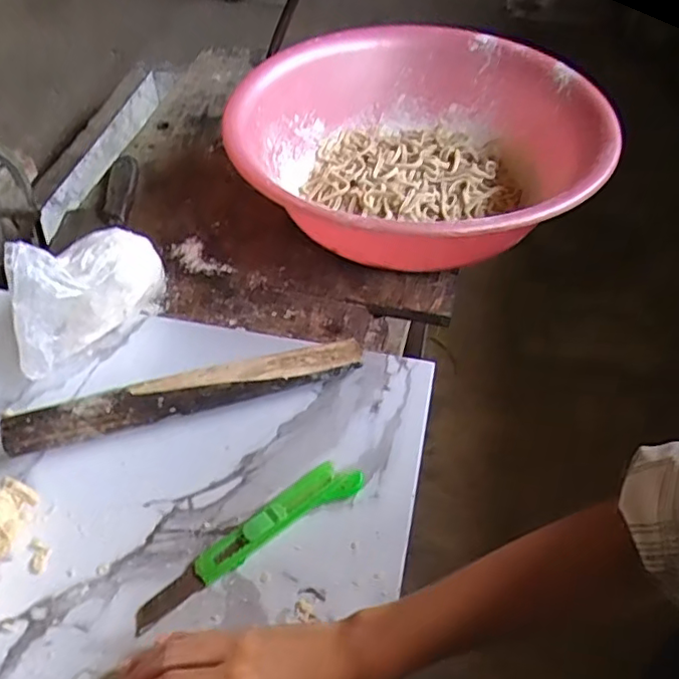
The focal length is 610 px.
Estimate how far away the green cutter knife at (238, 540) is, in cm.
46.6
